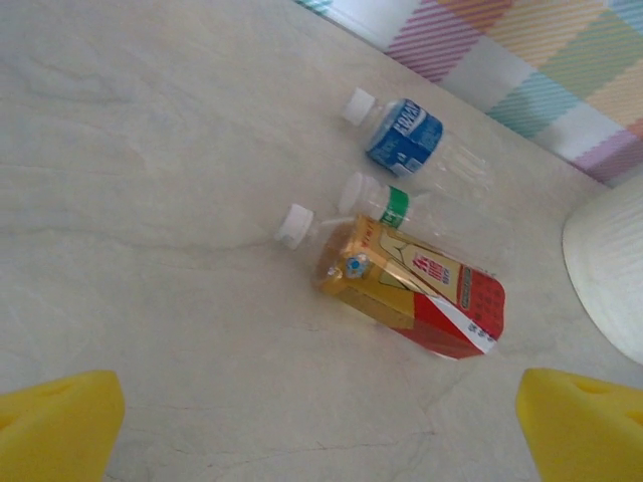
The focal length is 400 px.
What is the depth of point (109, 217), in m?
0.262
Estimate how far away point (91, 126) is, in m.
0.282
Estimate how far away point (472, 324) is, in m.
0.282
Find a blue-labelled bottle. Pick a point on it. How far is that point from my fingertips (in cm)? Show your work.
Where the fingertips would meet: at (319, 391), depth ≈ 9.3 cm
Blue-labelled bottle: at (405, 140), depth ≈ 35.6 cm
Forward = object depth - fingertip depth = 35.6 - 9.3 = 26.3 cm
Right of the fingertips ≈ 8.0 cm
Down from the fingertips ≈ -12.7 cm
Straight-line distance = √(forward² + right² + down²) = √(26.3² + 8.0² + (-12.7)²) = 30.3 cm
